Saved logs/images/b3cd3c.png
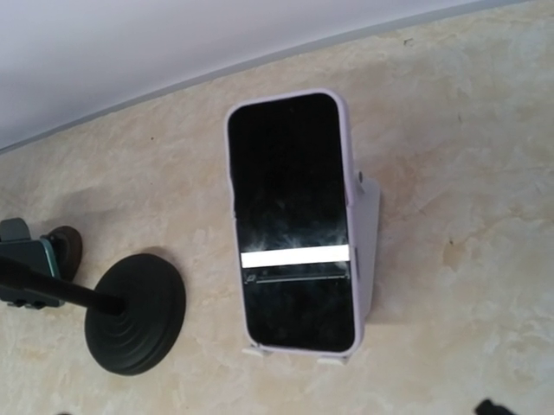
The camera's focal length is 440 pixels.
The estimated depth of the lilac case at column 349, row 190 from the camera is 9.0 in.
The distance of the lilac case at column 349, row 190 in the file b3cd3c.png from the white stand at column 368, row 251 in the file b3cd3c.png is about 3.2 in.
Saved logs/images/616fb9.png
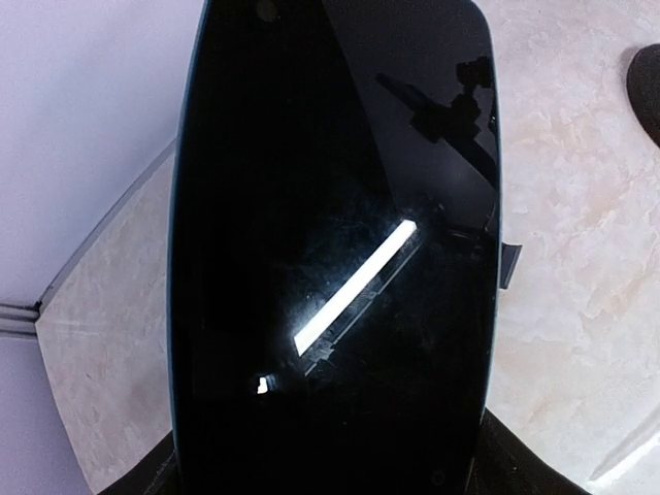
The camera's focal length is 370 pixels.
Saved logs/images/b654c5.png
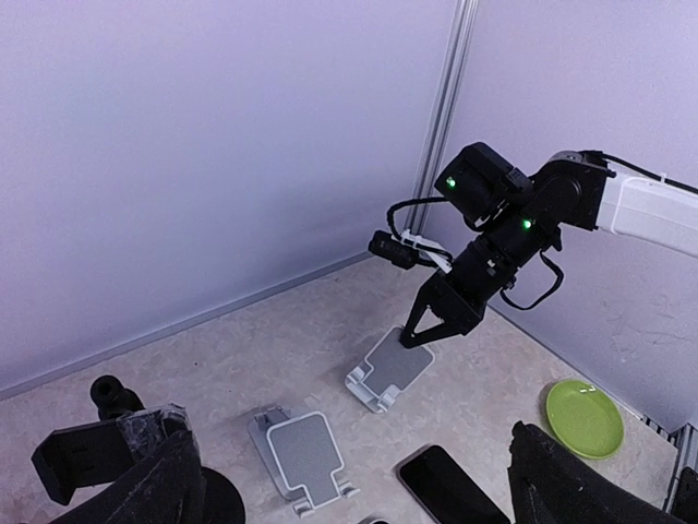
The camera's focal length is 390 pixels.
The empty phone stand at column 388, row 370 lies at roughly 17.6 in from the camera.
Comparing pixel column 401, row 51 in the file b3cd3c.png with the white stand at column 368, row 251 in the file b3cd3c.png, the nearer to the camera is the white stand at column 368, row 251 in the file b3cd3c.png.
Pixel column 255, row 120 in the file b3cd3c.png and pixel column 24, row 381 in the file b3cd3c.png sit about 15.3 in from each other.
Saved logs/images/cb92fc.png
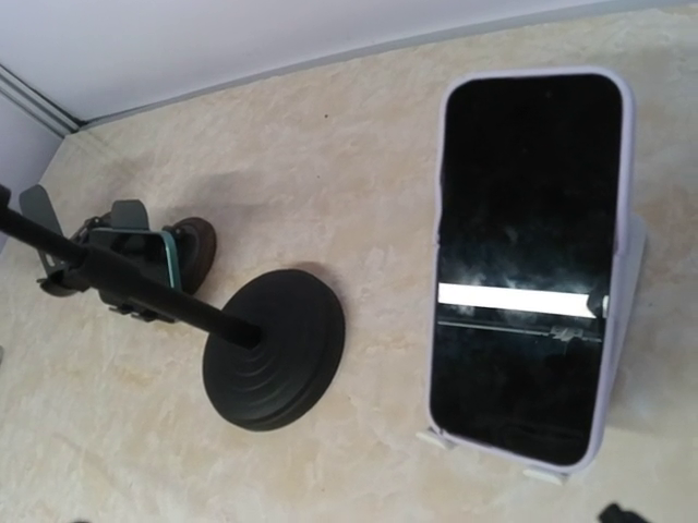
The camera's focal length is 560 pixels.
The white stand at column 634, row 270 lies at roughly 10.1 in from the camera.
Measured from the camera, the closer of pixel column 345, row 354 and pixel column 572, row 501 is pixel column 572, row 501.
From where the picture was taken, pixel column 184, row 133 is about 23.9 in away.
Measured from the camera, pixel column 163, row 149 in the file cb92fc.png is 24.3 in away.
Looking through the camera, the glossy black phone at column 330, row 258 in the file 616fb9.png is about 2.7 in away.
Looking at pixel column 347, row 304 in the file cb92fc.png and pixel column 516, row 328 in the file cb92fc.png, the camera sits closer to pixel column 516, row 328 in the file cb92fc.png.
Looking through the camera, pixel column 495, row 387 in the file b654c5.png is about 21.1 in away.
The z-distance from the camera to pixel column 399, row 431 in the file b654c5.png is 18.0 in.
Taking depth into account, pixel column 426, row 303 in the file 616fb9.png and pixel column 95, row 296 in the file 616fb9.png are 14.0 in apart.
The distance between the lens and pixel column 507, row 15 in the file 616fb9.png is 9.3 in.
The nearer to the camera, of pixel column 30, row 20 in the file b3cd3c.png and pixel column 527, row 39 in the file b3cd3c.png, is pixel column 527, row 39 in the file b3cd3c.png.
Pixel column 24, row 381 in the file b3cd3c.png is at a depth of 16.5 in.
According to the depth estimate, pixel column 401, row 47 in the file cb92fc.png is 18.9 in from the camera.
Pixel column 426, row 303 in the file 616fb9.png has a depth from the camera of 2.8 in.
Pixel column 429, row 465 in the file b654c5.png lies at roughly 16.2 in from the camera.
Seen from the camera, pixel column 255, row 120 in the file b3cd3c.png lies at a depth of 9.9 in.
